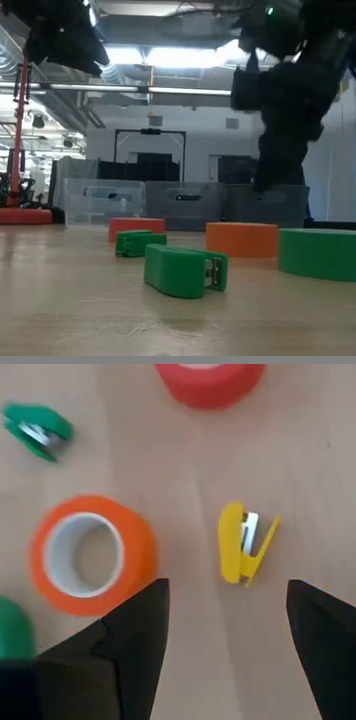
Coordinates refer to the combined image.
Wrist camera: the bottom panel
How far must the end effector move forward until its tips are level with the orange tape roll at (93, 553)? Tell me briefly.
3 inches more.

What's the sideways correction so the jaws line up with the orange tape roll at (93, 553)? Tell me briefly.
It comes to 3 inches to the left.

Tell me the gap between the fingertips and the small yellow stapler at (243, 544). Tell me briefly.
That's about 2 inches.

